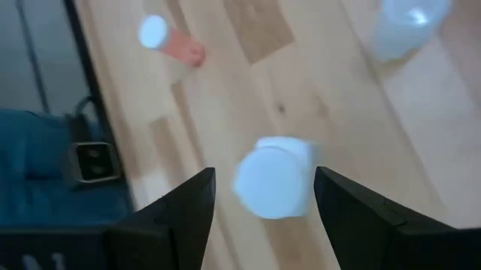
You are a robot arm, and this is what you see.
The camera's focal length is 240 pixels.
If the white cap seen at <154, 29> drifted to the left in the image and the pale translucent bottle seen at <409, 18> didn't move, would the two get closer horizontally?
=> No
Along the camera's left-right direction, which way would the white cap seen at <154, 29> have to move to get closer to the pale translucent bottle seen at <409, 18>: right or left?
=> Right
